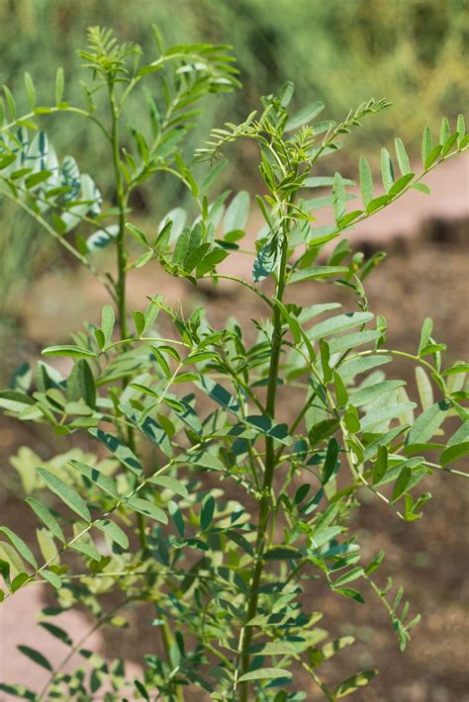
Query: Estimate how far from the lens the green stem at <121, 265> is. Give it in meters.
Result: about 0.781 meters
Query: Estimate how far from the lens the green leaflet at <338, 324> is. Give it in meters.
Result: about 0.682 meters
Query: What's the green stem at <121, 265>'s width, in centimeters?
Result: about 0.4 centimeters
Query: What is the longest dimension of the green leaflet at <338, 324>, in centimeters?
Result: about 3.1 centimeters
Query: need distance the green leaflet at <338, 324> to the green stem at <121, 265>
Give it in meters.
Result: about 0.151 meters
